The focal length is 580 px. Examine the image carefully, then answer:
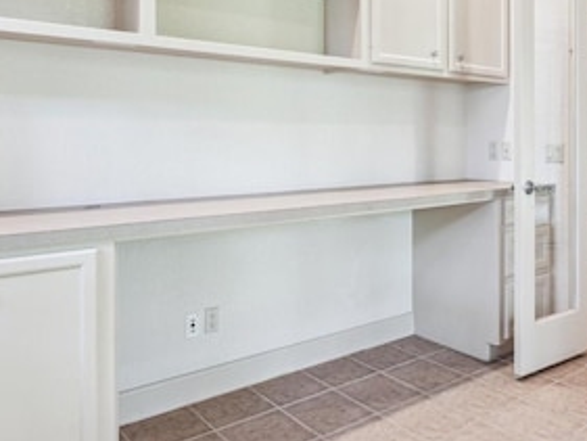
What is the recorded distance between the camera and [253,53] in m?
2.20

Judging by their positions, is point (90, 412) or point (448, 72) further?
point (448, 72)

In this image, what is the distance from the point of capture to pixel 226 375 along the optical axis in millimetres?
2716

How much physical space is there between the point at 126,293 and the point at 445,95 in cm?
205

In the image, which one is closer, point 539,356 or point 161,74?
point 161,74

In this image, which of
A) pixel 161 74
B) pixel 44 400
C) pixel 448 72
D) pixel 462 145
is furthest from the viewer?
pixel 462 145

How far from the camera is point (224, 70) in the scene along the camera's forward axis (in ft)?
8.11

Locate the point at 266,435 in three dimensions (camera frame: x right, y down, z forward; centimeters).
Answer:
(-10, 81, 238)

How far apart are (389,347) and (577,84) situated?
1.73m

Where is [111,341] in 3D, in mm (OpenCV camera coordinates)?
(-532, 344, 1799)

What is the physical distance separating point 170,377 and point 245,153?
0.99m

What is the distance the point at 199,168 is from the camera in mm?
2466

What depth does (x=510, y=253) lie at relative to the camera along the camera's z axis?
3.00 m

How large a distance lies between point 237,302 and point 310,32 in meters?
1.29

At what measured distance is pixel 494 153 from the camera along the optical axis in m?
3.18

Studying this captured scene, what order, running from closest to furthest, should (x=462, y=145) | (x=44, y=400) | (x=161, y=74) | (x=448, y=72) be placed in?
(x=44, y=400) → (x=161, y=74) → (x=448, y=72) → (x=462, y=145)

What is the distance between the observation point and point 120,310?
93.2 inches

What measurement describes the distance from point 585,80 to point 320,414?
6.95 ft

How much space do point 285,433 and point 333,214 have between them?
0.87 metres

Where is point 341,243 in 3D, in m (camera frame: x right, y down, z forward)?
(0.25, 0.10, 3.03)

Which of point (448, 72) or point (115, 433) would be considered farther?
point (448, 72)

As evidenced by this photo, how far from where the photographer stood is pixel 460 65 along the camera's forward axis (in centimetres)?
280

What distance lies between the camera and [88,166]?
2.21 meters
